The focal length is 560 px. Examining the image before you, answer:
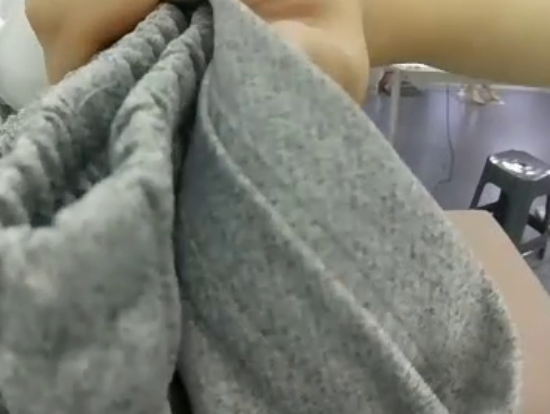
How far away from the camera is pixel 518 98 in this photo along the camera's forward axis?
13.869 ft

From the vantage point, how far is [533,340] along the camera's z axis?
0.65 metres

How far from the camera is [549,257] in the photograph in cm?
234.4

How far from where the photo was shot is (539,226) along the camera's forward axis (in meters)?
2.31
